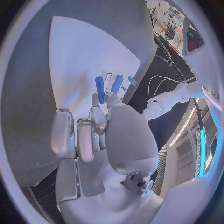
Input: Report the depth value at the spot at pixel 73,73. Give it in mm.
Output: 87 mm
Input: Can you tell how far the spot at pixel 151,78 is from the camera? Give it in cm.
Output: 59.5 cm
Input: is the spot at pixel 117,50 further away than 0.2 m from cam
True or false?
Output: false
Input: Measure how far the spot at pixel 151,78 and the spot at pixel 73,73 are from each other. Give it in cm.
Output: 78.1 cm
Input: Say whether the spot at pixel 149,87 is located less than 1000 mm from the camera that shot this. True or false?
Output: true
